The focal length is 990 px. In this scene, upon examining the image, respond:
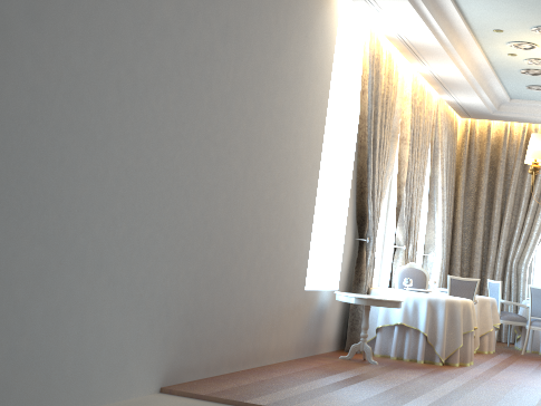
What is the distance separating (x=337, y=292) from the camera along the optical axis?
11855mm

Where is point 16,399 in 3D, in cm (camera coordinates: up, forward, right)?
(-117, 613, -151)

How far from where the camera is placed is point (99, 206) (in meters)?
6.78

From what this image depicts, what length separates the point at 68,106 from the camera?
20.6 ft

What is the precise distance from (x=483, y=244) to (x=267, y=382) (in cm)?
1025

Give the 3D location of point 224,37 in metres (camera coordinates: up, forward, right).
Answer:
(1.41, 8.40, -0.39)

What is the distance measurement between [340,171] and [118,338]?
5910 mm

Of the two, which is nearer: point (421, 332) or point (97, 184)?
point (97, 184)

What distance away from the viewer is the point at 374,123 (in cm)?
1281

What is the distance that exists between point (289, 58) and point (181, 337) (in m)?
3.20

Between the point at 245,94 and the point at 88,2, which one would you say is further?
the point at 245,94

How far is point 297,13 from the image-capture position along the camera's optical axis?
10030 mm

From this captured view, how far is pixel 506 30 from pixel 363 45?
1865 millimetres

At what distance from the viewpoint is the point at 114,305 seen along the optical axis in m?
7.13

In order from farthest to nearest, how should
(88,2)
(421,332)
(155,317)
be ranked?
(421,332) → (155,317) → (88,2)

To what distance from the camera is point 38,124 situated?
5.99m

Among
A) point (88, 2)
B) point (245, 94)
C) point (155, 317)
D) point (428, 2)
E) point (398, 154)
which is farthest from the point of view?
point (398, 154)

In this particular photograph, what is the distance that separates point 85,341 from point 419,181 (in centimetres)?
949

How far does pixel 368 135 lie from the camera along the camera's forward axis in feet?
41.5

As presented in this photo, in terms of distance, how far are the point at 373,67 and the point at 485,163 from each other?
6.46 metres

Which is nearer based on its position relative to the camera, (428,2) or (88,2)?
(88,2)

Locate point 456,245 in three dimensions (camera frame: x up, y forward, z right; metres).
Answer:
(-0.80, 18.31, 3.47)

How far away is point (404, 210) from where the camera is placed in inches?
588
